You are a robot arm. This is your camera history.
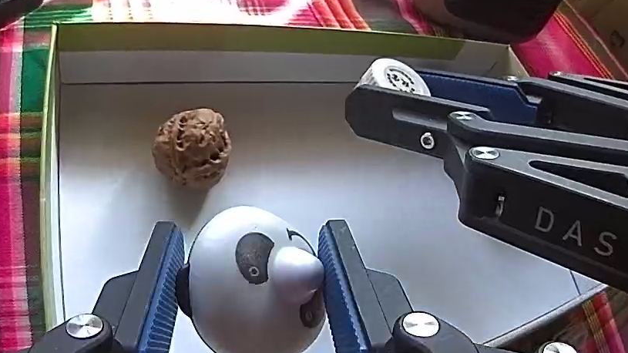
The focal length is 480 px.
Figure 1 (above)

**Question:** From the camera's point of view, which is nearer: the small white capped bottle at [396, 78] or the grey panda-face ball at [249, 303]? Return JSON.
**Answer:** {"value": "grey panda-face ball"}

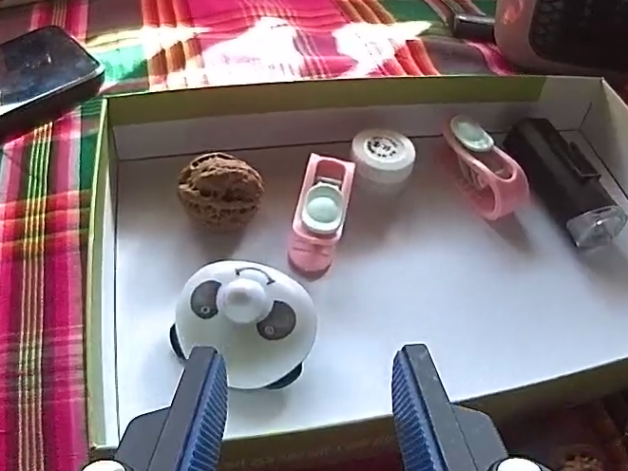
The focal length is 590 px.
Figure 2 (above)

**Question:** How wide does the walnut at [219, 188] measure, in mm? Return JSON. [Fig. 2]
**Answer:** {"value_mm": 32}

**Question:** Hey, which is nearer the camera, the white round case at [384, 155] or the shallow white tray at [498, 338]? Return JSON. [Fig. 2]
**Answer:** {"value": "shallow white tray"}

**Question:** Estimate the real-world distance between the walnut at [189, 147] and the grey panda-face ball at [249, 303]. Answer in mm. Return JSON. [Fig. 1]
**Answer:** {"value_mm": 69}

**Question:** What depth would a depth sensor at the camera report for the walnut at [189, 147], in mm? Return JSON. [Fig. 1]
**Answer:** {"value_mm": 162}

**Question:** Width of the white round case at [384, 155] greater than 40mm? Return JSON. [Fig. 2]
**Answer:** {"value": false}

